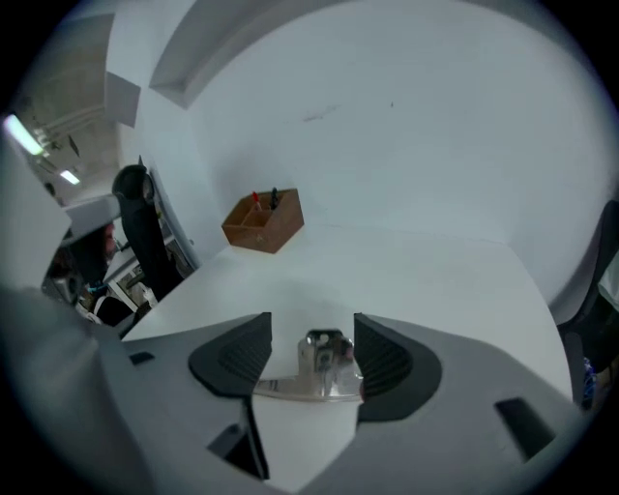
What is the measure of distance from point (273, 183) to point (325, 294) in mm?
358

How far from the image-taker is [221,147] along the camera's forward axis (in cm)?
42.4

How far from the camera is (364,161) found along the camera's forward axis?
0.288m

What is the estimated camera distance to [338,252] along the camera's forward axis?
0.319 metres

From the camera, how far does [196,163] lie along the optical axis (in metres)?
0.496

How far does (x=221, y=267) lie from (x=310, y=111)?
0.445 m

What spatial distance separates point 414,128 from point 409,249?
0.827 feet

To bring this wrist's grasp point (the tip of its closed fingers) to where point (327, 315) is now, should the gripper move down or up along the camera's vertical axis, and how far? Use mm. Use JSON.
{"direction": "down", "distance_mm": 57}

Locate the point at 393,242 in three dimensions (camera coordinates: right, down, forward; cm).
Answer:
(19.1, -0.6, 31.2)

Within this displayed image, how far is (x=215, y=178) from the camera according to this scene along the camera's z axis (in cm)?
52.7

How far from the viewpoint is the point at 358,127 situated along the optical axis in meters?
0.249

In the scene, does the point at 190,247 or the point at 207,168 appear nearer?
the point at 207,168

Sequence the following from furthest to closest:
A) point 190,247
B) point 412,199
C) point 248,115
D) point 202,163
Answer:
point 190,247 > point 202,163 > point 248,115 > point 412,199

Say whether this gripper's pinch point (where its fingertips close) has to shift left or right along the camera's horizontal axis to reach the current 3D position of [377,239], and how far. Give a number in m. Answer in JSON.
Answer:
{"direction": "right", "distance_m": 0.167}

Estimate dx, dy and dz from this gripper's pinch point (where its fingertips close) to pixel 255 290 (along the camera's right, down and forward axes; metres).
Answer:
(-0.102, 0.039, 0.168)

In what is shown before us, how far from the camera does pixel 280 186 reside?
16.45 inches

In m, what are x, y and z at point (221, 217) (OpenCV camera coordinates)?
(-0.433, -0.135, 0.644)

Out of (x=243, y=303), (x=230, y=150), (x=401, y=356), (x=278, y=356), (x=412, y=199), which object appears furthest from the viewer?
(x=230, y=150)

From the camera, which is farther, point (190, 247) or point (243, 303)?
point (190, 247)

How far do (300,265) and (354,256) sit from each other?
117mm

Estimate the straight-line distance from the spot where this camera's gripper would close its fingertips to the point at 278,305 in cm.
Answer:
15.3

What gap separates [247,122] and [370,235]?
47.6 cm

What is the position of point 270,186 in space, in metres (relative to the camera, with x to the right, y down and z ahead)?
(-0.127, -0.185, 0.433)

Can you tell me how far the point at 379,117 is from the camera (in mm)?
220

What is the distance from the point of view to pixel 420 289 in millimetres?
207

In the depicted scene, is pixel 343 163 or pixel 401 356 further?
pixel 343 163

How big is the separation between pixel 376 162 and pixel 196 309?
1.656 feet
